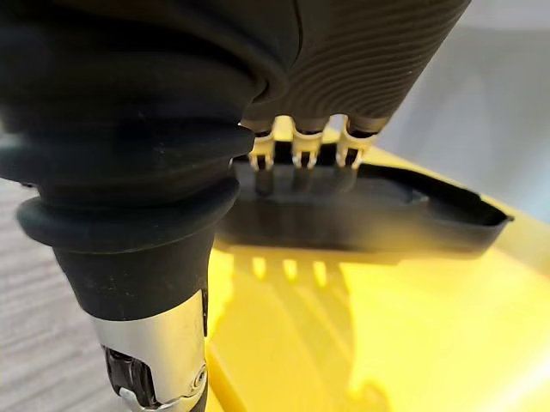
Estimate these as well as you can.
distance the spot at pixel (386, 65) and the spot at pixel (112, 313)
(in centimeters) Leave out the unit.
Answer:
9.7
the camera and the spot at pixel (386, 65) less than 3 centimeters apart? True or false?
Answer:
False.
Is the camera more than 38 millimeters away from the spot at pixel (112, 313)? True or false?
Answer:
True.
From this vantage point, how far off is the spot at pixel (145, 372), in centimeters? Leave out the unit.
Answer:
7.6
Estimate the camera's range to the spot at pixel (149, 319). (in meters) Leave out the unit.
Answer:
0.070
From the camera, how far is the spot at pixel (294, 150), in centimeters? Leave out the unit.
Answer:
15.2
